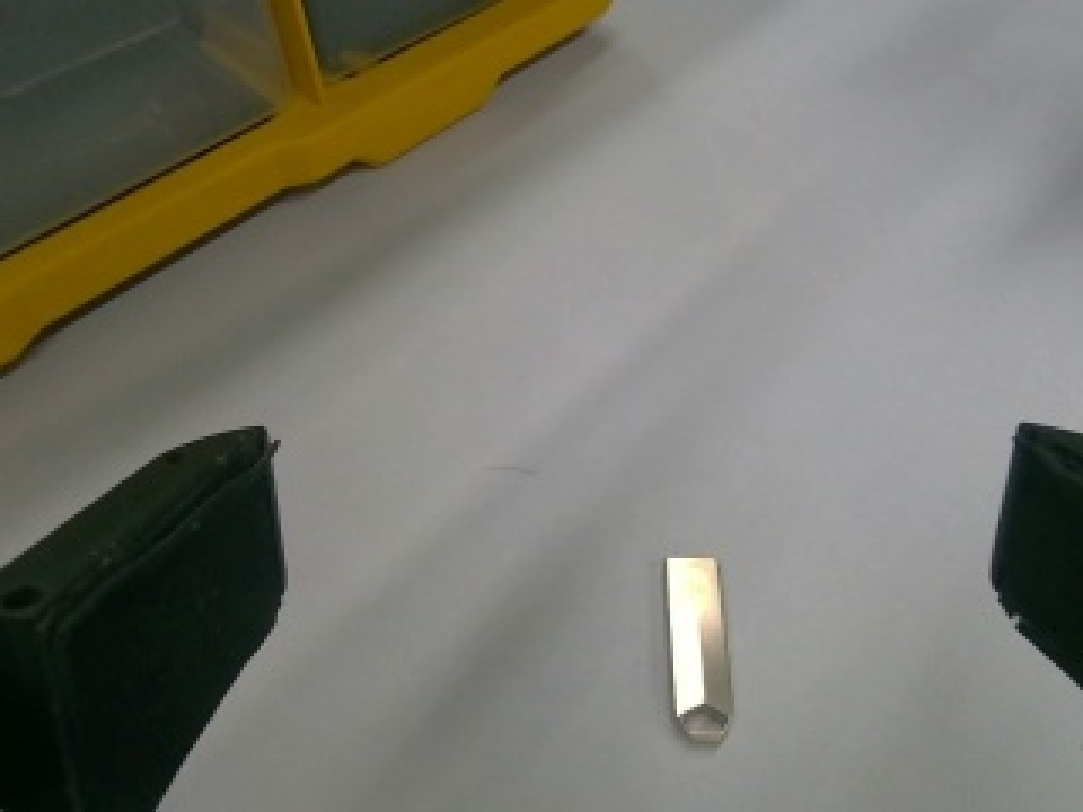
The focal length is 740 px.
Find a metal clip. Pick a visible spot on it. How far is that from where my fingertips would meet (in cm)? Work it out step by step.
Where the fingertips would meet: pixel (621, 455), depth ~ 11.4 cm
Metal clip: pixel (698, 647), depth ~ 15.5 cm
Ahead = object depth - fingertip depth = 15.5 - 11.4 = 4.1 cm
Right of the fingertips ~ 2.0 cm
Down from the fingertips ~ 4.3 cm
Distance = sqrt(ahead**2 + right**2 + down**2) = sqrt(4.1**2 + 2.0**2 + 4.3**2) = 6.3 cm
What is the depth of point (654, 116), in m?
0.264
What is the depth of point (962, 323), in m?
0.212
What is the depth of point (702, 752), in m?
0.145
